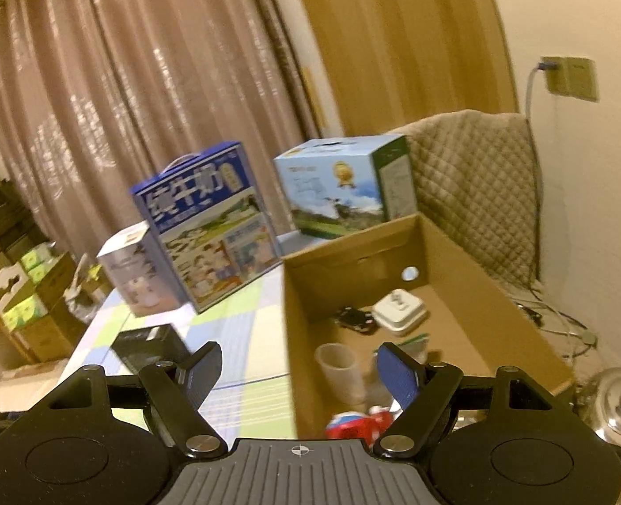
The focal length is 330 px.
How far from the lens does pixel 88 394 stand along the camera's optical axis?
0.068 metres

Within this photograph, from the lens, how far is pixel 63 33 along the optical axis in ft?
3.609

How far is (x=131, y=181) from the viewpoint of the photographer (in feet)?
5.132

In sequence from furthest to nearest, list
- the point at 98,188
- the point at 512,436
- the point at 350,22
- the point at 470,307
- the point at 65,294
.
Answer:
the point at 98,188 → the point at 65,294 → the point at 350,22 → the point at 470,307 → the point at 512,436

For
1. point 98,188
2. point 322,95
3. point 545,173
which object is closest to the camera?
point 545,173

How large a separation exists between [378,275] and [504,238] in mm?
529

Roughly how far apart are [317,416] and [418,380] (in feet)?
0.835

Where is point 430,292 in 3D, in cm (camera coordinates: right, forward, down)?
(19.1, 50.0, 6.1)

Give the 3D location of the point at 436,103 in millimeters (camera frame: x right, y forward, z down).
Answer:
(307, 711, -365)

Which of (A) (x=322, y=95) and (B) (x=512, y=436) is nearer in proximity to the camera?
(B) (x=512, y=436)

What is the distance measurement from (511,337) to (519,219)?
2.128 feet

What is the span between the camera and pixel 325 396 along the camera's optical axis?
1.227 ft

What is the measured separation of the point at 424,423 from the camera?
0.205 ft

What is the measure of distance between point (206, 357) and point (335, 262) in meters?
0.375

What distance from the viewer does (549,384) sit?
0.666 ft

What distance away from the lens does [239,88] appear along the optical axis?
4.546 ft

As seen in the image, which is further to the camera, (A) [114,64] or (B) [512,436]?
(A) [114,64]

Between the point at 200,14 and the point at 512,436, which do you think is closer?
the point at 512,436

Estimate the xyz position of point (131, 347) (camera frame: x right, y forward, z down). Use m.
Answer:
(-0.299, 0.481, 0.156)

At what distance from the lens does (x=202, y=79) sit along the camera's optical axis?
1374mm

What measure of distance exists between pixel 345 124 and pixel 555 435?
759 millimetres

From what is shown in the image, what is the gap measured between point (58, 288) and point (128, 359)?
39.91 inches

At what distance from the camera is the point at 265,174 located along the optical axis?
5.119ft
